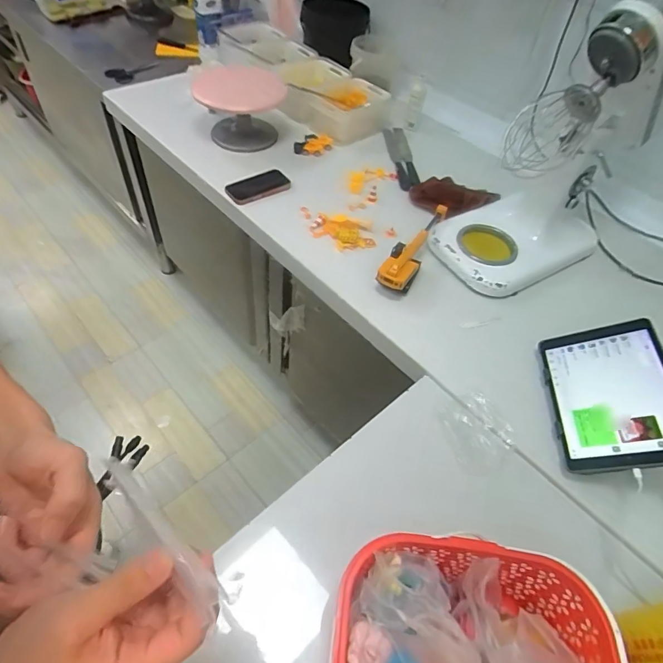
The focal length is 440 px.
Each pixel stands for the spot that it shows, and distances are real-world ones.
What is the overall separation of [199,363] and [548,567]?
1.382 meters

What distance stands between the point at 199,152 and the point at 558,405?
1.006m

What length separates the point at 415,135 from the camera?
126.4 cm

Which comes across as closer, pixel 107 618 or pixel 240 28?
pixel 107 618

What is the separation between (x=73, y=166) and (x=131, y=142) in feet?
2.877

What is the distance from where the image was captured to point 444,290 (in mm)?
889

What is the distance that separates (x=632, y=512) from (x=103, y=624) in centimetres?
69.0

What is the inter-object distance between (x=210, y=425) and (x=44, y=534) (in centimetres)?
125.0

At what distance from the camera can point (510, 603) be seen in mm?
556

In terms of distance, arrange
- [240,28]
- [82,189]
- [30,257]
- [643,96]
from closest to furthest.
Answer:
[643,96]
[240,28]
[30,257]
[82,189]

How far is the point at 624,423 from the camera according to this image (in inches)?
25.59

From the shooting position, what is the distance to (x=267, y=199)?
103.7 centimetres

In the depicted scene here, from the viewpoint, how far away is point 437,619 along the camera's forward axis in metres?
0.438

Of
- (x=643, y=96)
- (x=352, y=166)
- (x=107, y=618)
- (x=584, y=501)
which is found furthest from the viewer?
(x=352, y=166)

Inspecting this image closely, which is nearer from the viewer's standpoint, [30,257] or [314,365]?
[314,365]

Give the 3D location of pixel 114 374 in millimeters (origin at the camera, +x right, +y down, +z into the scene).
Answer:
(-786, 154, 1589)

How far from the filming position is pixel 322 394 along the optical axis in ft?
4.001

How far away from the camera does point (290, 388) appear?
1497 millimetres

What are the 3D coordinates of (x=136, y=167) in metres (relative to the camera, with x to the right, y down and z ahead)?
(-0.645, -0.544, 1.454)

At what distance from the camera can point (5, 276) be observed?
1.720 m

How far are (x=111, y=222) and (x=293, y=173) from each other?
4.271ft

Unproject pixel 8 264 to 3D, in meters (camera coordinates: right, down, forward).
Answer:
(-1.322, -0.274, 1.794)

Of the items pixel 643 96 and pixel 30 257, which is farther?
pixel 30 257
